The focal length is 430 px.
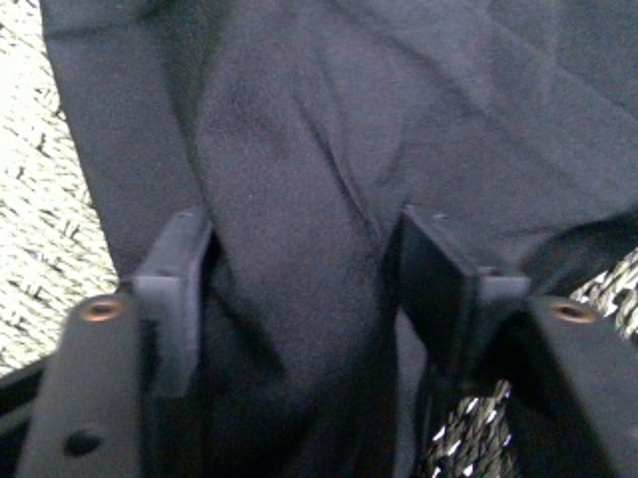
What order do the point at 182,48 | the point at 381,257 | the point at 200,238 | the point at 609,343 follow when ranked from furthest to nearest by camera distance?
the point at 381,257 > the point at 182,48 > the point at 200,238 > the point at 609,343

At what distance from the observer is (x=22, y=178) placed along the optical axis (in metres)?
0.124

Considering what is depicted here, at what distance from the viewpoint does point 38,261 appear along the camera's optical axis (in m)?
0.129

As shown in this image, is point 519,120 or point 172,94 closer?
point 172,94

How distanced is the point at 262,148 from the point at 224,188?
1.6 centimetres

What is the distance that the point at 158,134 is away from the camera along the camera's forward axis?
0.119 meters

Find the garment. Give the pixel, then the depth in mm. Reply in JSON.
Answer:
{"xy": [308, 150], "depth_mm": 127}

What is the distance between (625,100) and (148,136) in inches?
5.91

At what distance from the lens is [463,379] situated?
84 millimetres

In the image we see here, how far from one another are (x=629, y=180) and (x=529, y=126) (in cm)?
3.6

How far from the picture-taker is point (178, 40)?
11.4cm

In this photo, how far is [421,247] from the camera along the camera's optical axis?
99mm

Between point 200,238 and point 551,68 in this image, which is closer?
point 200,238

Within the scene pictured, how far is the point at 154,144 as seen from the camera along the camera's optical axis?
11.9 centimetres

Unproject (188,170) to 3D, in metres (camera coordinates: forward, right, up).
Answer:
(0.122, -0.038, 0.020)

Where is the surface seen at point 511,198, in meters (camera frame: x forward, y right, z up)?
(0.145, 0.062, 0.013)

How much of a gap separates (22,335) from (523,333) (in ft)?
0.466

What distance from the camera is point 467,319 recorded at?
8.2 centimetres
